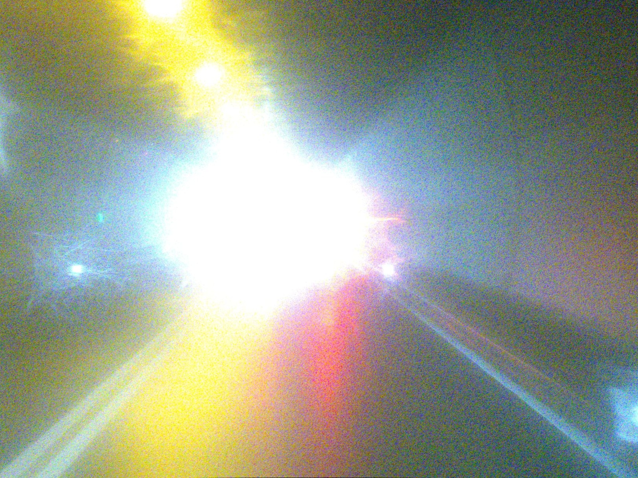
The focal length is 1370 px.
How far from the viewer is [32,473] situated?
7.78 metres

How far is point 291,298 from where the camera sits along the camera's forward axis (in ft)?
87.7

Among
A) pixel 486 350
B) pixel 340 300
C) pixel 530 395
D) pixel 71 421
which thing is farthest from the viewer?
pixel 340 300

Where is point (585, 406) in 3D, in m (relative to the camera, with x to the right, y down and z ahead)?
(2.06, 1.29, 10.60)

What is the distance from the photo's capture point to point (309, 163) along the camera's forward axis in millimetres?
26794

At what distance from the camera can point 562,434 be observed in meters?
9.51

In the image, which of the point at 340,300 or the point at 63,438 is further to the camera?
the point at 340,300

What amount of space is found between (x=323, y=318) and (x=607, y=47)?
12.1m

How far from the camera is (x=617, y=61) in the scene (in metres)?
15.7

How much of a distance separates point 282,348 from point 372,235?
2816 millimetres

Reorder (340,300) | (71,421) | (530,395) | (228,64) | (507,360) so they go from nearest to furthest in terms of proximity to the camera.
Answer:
1. (71,421)
2. (530,395)
3. (507,360)
4. (340,300)
5. (228,64)

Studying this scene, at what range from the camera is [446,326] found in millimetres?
17991

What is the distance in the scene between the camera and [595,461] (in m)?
8.25

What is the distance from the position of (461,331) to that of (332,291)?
9.80 metres

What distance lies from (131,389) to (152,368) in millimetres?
1458

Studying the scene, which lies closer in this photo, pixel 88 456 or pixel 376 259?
pixel 88 456

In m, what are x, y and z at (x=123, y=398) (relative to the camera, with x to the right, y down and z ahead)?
(-1.60, 1.30, 11.16)

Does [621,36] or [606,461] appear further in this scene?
[621,36]

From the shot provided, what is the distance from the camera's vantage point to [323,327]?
2676 cm

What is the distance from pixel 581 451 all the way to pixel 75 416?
368 centimetres

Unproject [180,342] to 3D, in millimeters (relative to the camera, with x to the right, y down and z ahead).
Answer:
(-1586, 1182, 15618)

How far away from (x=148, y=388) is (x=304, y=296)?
15118 millimetres

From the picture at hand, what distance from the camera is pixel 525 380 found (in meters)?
12.3
